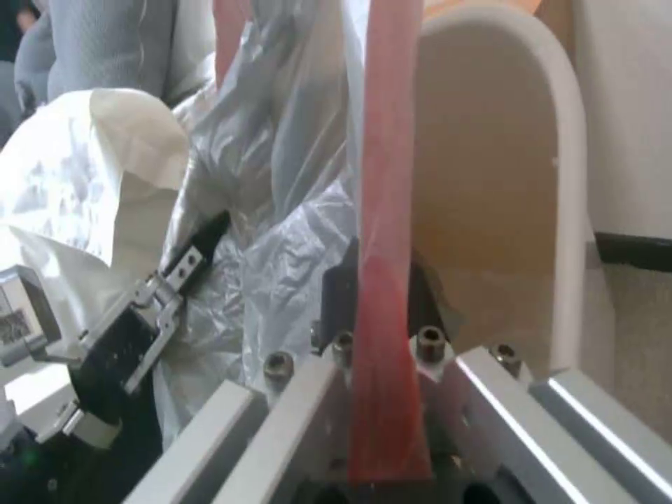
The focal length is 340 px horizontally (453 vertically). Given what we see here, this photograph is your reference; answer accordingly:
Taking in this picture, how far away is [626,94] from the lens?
0.530 m

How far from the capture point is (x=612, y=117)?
557mm

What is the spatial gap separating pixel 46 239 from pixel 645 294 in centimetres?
89.8

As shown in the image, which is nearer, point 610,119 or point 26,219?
point 26,219

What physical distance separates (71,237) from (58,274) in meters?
0.033

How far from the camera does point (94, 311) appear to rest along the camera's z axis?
0.347 metres

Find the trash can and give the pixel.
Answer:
[504,175]

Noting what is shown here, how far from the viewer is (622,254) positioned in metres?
0.651

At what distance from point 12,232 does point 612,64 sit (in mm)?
796

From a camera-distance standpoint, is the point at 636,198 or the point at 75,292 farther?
the point at 636,198

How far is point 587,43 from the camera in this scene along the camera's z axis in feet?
1.739

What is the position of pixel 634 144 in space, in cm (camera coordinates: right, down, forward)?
(49.3, -13.3, 55.7)

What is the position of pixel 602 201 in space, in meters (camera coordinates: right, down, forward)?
(0.498, -0.070, 0.631)

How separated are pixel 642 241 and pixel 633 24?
0.302m

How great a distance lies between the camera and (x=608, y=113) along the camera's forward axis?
55.8cm

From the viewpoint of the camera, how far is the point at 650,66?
1.628ft

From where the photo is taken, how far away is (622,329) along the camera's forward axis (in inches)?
23.43
